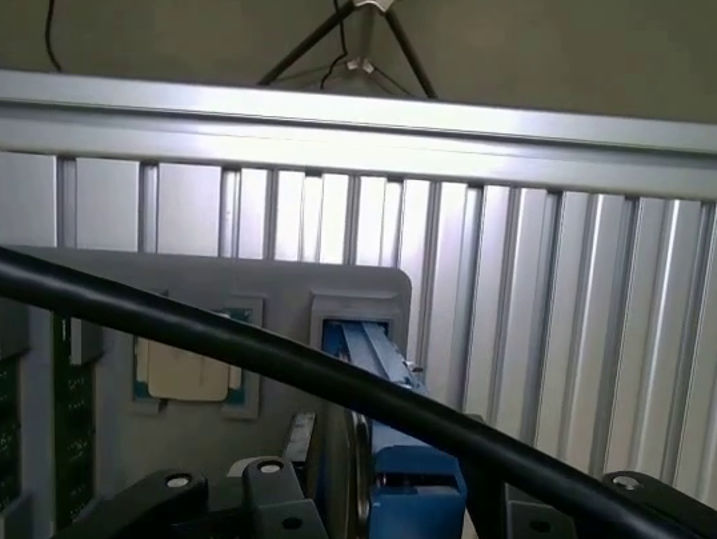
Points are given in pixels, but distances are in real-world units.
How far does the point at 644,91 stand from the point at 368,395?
50.42 inches

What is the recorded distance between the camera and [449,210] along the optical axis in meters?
0.262

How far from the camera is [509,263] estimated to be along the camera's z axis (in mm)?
265

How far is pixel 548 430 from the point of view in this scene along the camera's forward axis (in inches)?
10.71

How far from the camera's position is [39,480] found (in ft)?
0.826

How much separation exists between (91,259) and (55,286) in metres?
0.198

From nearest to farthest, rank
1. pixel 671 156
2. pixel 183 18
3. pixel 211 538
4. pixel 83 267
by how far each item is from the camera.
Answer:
pixel 211 538, pixel 83 267, pixel 671 156, pixel 183 18

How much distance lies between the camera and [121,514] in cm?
8.6

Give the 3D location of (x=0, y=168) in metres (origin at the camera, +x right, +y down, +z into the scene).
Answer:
(-0.170, -0.048, 0.246)

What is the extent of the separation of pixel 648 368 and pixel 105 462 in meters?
0.281

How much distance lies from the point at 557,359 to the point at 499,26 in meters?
1.027

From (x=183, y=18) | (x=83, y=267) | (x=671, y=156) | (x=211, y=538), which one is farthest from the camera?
(x=183, y=18)

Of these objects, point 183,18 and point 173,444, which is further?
point 183,18

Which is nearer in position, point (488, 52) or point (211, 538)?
point (211, 538)

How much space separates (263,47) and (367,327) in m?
1.012

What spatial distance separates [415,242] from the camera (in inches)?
10.28

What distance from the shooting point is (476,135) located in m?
0.260

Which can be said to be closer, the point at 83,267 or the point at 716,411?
the point at 83,267

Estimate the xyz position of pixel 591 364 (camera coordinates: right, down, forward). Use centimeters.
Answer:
(12.0, 4.9, 27.1)

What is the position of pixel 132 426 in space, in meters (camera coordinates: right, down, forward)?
(-0.112, 0.077, 0.252)

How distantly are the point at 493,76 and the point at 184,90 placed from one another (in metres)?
0.992

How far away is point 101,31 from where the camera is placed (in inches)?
41.35

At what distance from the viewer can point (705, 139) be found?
10.48 inches
